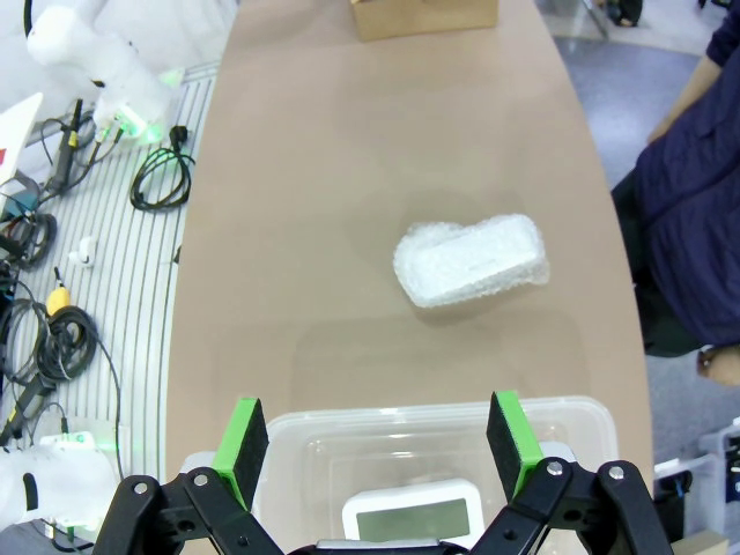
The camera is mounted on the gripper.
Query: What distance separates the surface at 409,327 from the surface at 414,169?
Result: 21.3 centimetres.
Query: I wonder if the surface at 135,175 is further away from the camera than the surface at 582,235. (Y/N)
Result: Y.
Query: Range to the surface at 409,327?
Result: 47.9 centimetres.
